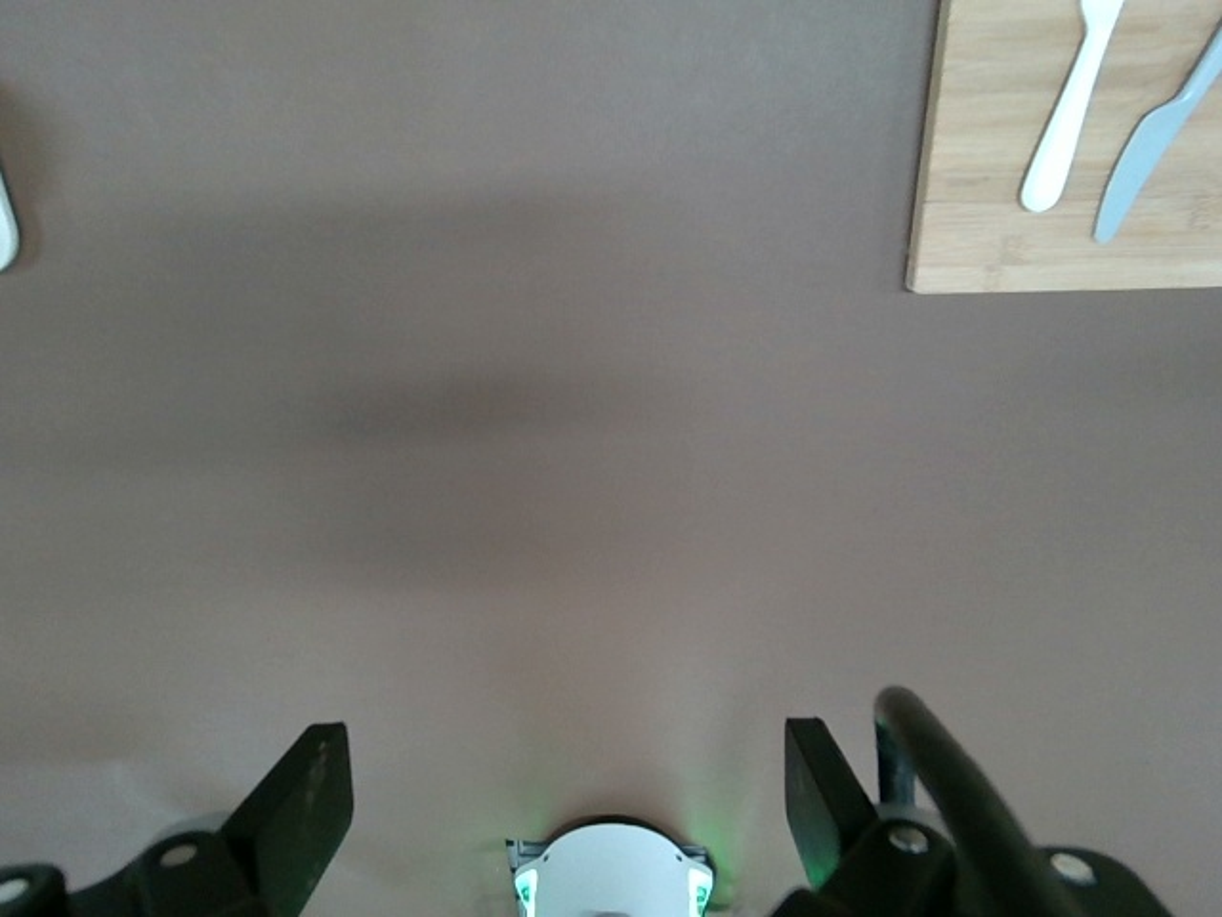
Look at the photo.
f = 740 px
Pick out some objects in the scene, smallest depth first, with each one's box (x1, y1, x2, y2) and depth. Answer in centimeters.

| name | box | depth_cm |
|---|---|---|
| wooden cutting board | [909, 0, 1222, 292] | 41.0 |
| light blue plastic knife | [1094, 23, 1222, 243] | 42.2 |
| white plastic object | [1020, 0, 1125, 212] | 42.9 |

